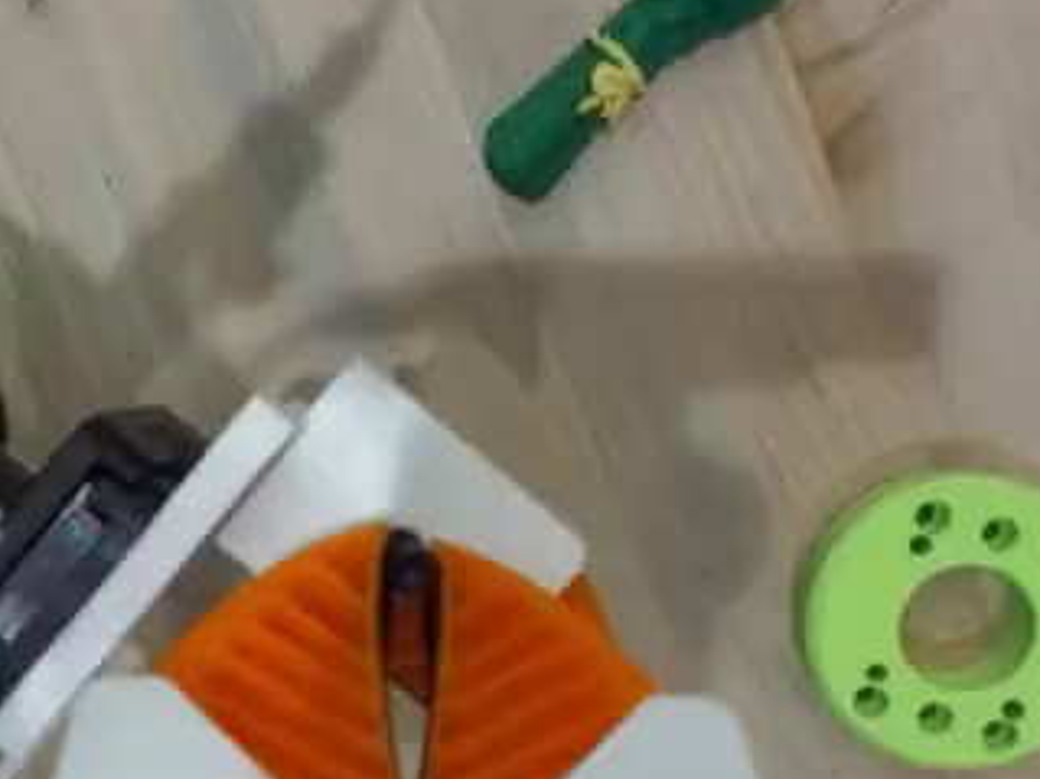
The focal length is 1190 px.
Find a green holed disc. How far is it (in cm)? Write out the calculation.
Location: (960, 695)
Endpoints: (963, 474), (963, 767)
Size in the image = 767 - 474 = 293 px
Real size ≈ 8.8 cm
Depth = focal length * real size / size in the image = 1190 * 8.8 / 293 = 35.7 cm
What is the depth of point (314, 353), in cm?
37.5
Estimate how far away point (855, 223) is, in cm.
34.9
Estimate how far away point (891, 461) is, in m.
0.359
